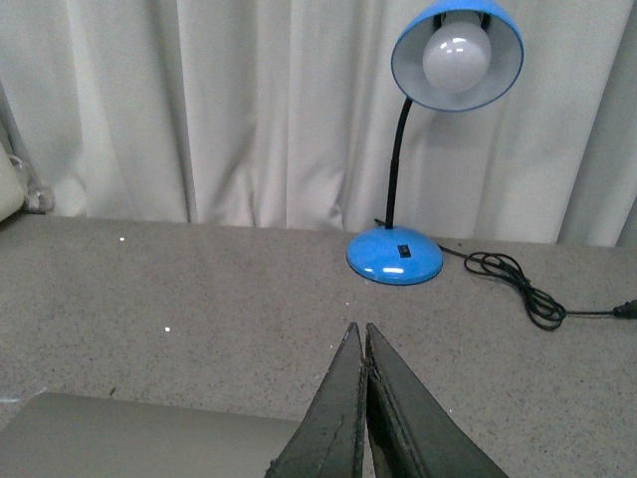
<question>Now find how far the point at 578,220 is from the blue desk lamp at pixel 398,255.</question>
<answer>0.32 meters</answer>
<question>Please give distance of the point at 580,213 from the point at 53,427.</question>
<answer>0.73 meters</answer>
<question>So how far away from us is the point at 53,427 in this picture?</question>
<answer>0.35 meters</answer>
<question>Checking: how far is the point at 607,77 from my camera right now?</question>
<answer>0.50 meters</answer>
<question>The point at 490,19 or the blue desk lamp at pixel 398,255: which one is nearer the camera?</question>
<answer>the point at 490,19</answer>
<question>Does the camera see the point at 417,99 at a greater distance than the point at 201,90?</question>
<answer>no</answer>
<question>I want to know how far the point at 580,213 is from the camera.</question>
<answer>0.62 meters</answer>
